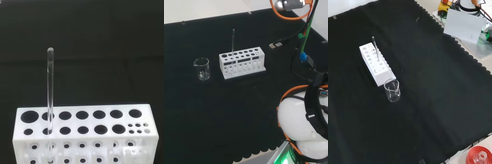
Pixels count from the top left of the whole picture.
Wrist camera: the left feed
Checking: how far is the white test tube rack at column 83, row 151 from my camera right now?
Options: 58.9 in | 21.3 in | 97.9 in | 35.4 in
21.3 in

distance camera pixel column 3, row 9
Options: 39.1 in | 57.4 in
39.1 in

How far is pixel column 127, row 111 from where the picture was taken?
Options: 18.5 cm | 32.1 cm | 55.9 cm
55.9 cm

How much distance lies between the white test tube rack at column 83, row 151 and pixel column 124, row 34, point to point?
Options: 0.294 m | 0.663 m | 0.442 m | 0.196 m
0.442 m

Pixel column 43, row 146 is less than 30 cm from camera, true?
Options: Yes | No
No

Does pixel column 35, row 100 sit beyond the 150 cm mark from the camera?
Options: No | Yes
No

